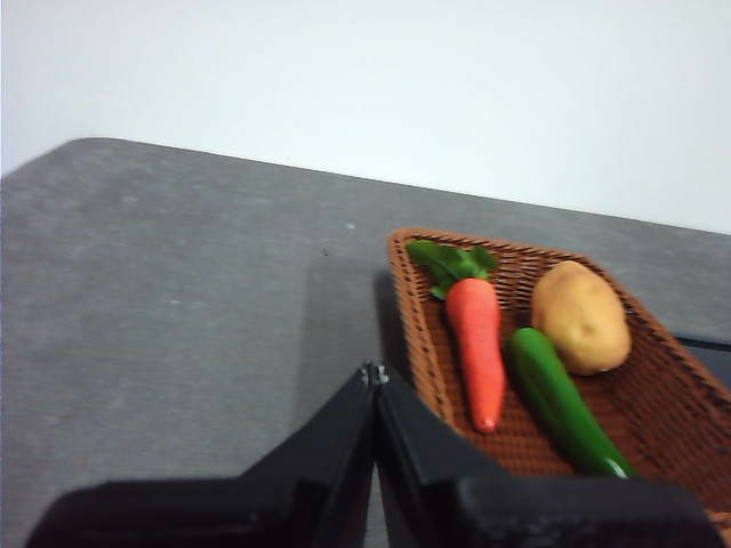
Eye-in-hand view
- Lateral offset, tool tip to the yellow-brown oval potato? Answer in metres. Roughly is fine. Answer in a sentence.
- In the left-right direction, the yellow-brown oval potato is displaced from the claw by 0.14 m to the right.
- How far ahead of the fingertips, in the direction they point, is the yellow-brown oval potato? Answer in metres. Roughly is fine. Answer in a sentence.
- The remaining forward travel before the fingers are even with the yellow-brown oval potato is 0.21 m.
